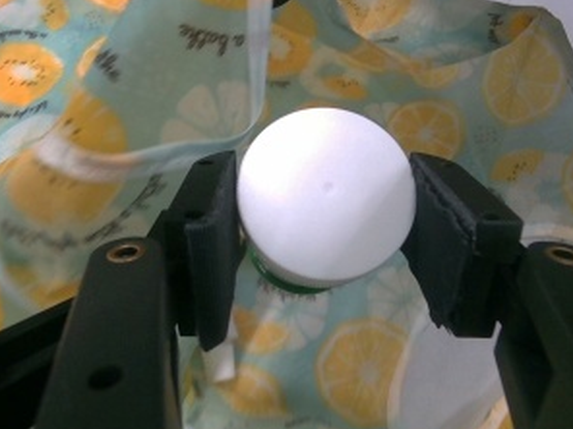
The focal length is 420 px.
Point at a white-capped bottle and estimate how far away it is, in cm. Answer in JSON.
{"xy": [324, 198], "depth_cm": 8.5}
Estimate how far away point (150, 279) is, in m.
0.07
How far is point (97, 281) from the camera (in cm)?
6.6
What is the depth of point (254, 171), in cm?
8.7
